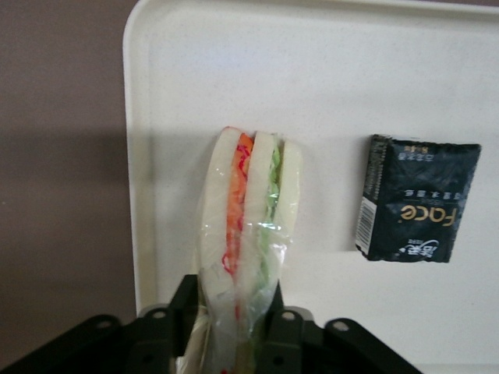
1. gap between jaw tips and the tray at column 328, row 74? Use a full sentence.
Measured from the fingertips, the tray at column 328, row 74 is 13.5 cm away.
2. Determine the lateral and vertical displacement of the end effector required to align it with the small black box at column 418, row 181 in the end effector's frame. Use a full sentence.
To line the gripper up with the small black box at column 418, row 181 in its own frame, it should move 10.5 cm right and 5.6 cm up.
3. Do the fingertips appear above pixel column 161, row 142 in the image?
No.
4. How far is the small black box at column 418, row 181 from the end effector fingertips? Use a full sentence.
Measured at the fingertips, my distance to the small black box at column 418, row 181 is 12.0 cm.
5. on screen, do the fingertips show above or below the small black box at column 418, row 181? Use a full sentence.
In the camera image, the fingertips are below the small black box at column 418, row 181.
